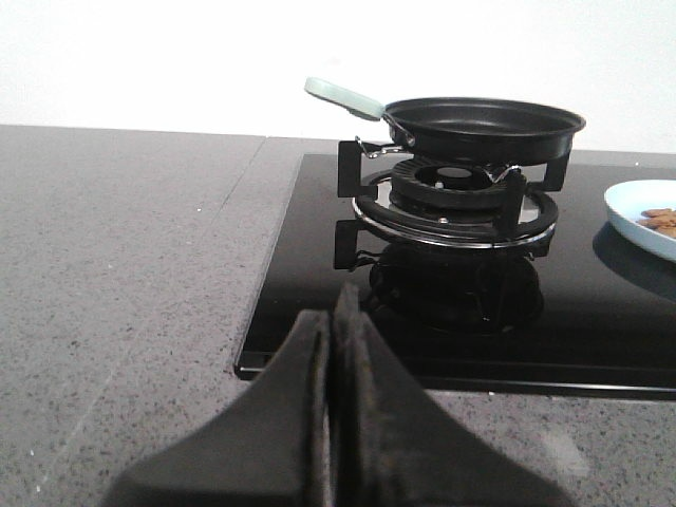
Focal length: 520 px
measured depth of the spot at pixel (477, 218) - 418 millimetres
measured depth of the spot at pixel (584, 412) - 245 millimetres
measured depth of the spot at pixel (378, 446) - 66 millimetres
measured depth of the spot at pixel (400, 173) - 448 millimetres
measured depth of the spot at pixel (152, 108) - 721 millimetres
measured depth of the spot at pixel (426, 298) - 329 millimetres
